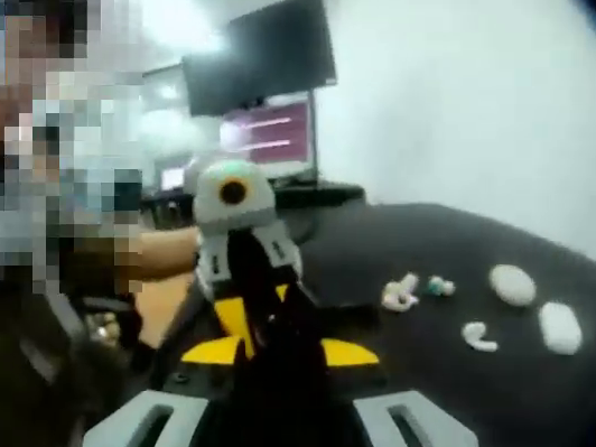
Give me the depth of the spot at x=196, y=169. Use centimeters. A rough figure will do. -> 21
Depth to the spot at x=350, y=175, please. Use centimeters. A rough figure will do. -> 155
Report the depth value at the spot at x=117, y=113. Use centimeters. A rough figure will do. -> 201
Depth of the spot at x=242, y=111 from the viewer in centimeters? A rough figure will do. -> 83
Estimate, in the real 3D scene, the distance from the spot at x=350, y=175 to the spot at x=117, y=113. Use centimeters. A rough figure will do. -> 274
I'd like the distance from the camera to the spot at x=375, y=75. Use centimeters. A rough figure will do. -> 97
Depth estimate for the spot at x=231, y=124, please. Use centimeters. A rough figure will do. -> 85
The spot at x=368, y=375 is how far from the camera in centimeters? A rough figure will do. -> 7
